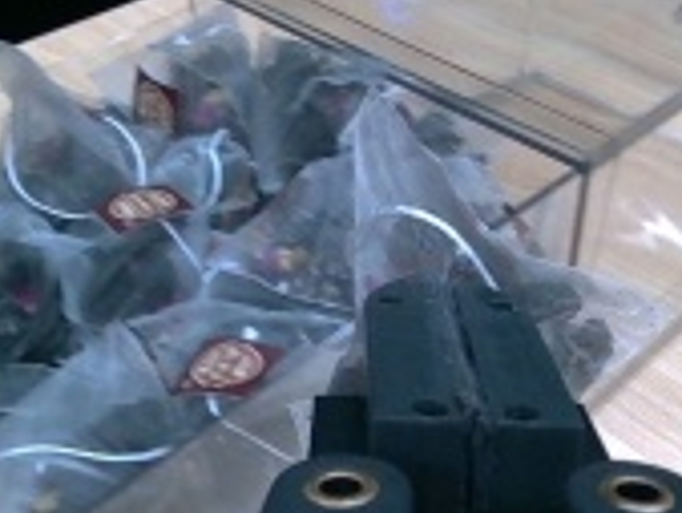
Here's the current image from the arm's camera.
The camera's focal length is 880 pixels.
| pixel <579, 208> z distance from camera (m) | 0.206 |
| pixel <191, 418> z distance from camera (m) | 0.175 |
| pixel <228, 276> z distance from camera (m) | 0.207 |
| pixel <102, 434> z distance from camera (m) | 0.175 |
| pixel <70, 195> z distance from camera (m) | 0.223 |
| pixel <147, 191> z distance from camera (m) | 0.219 |
